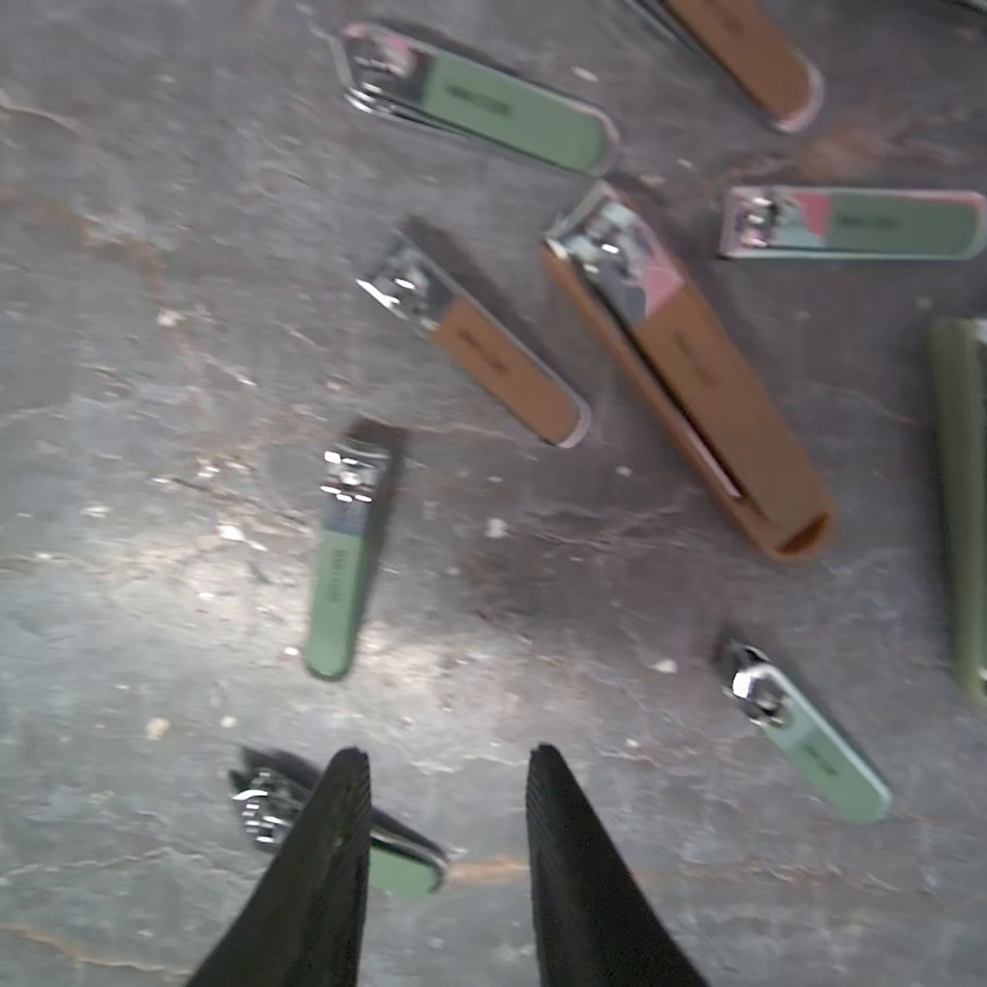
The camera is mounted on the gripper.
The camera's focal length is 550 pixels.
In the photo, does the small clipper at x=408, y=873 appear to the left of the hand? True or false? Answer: true
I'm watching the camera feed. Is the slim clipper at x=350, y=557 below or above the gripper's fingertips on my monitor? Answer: The slim clipper at x=350, y=557 appears above the gripper's fingertips in the shot.
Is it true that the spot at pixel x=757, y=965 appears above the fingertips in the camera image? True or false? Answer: False.
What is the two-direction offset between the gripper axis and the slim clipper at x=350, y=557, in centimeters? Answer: To line the gripper up with the slim clipper at x=350, y=557, it should move 2.6 centimeters left and 1.2 centimeters up.
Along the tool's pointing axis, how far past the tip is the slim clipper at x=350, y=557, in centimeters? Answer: Along where the gripper points, the separation between its tips and the slim clipper at x=350, y=557 is 5.0 centimeters.
